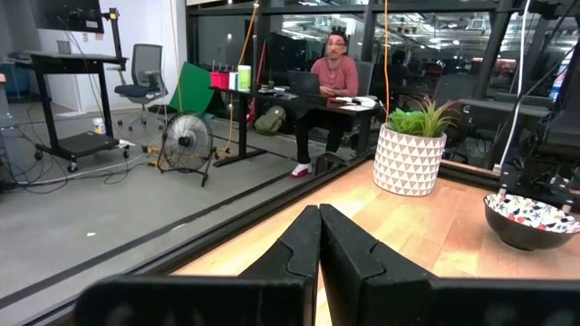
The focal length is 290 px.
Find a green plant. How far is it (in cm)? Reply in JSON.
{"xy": [426, 122], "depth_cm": 58.1}
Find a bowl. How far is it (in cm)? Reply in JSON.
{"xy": [548, 232], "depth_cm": 39.1}
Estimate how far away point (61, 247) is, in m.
1.579
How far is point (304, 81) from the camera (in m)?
2.373
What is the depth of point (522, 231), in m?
0.411
